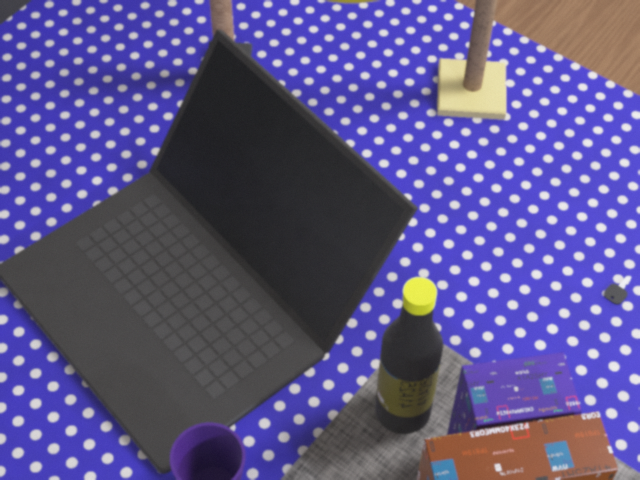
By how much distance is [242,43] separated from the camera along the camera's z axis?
1559mm

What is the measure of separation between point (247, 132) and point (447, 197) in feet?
0.87

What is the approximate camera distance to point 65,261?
1.36m

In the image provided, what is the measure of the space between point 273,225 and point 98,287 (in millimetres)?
210

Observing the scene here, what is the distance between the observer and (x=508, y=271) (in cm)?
137.5

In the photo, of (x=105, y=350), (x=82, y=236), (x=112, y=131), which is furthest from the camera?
(x=112, y=131)

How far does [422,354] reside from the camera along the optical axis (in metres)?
1.13

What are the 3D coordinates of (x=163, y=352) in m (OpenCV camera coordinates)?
(-0.170, 0.122, 1.295)

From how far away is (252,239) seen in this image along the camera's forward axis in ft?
4.41

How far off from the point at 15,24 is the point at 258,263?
0.53 meters

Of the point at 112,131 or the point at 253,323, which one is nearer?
the point at 253,323

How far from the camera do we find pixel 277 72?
1550 millimetres

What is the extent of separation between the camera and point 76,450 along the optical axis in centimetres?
124.1

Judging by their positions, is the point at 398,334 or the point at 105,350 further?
the point at 105,350

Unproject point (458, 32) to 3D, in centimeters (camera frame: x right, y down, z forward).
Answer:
(18.5, -27.7, 159.5)

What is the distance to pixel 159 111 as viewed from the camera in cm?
151.0

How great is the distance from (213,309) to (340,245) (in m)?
0.17

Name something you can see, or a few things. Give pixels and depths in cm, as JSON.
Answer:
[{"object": "laptop", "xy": [214, 259], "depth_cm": 136.5}, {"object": "key", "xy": [617, 292], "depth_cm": 135.7}]
